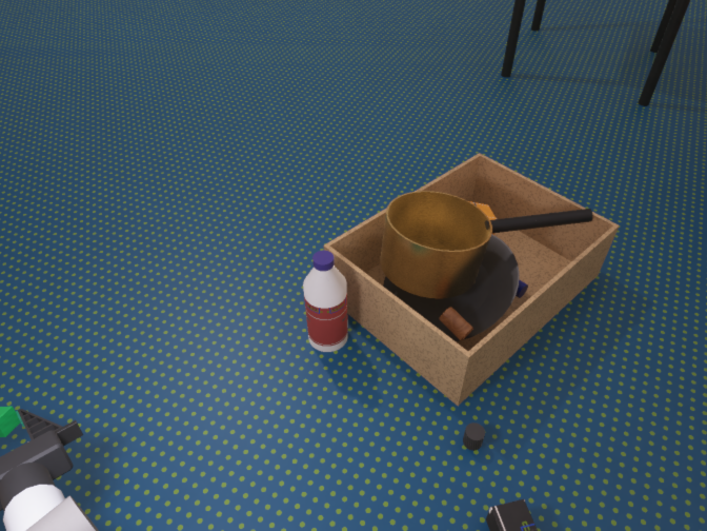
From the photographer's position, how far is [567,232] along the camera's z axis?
0.994m

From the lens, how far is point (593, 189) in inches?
46.71

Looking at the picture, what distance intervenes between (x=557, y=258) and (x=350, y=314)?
413mm

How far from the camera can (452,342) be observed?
0.741 meters

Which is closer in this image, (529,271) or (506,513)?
(506,513)

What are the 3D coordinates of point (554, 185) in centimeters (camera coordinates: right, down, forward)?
(44.6, -17.5, 119.5)

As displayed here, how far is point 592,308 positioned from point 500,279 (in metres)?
0.187

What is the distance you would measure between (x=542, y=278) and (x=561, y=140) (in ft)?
1.644

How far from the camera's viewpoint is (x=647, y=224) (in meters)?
1.099

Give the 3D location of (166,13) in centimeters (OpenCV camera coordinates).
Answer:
(-64.7, -87.5, 192.5)

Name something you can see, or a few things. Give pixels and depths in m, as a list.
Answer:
- cap (473, 436): 0.741 m
- cylinder (456, 323): 0.827 m
- bottle (326, 303): 0.800 m

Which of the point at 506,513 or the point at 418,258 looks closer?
the point at 506,513

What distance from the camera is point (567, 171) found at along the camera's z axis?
1.235 m

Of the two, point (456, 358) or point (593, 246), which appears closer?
point (456, 358)

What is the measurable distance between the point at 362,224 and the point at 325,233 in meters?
0.182

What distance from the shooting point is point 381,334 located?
2.891ft

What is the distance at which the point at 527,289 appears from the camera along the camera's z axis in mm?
970

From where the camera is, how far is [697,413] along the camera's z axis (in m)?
0.792
